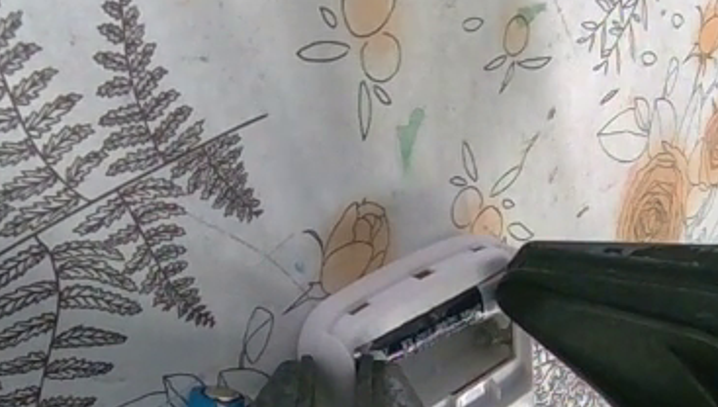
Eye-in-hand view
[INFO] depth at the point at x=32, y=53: 10.8 cm
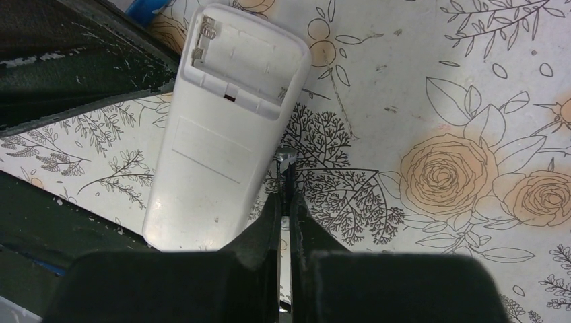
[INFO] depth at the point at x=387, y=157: 13.5 cm
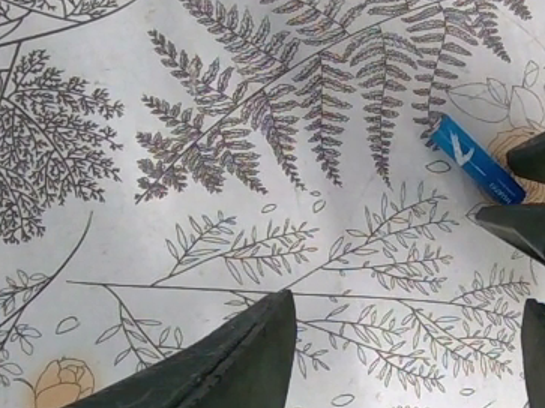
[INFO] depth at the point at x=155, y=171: 21.9 cm
